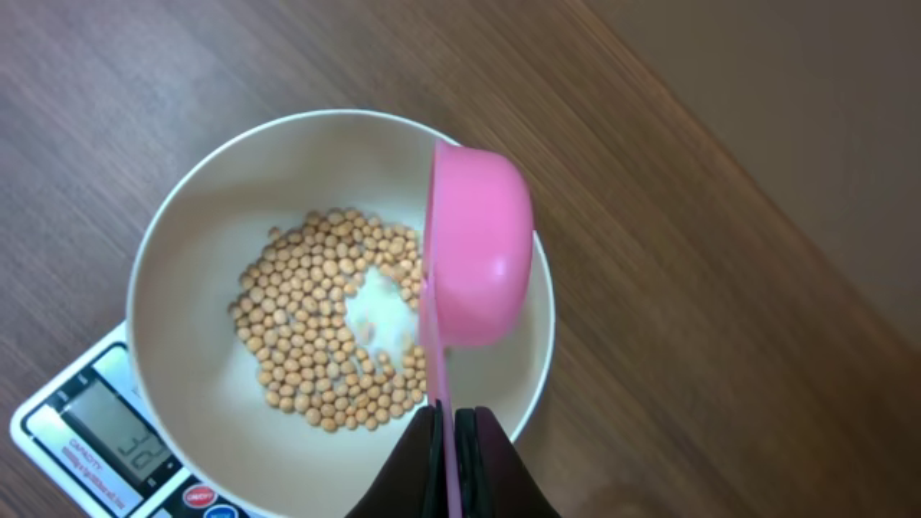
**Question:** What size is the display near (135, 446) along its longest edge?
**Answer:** 50 mm

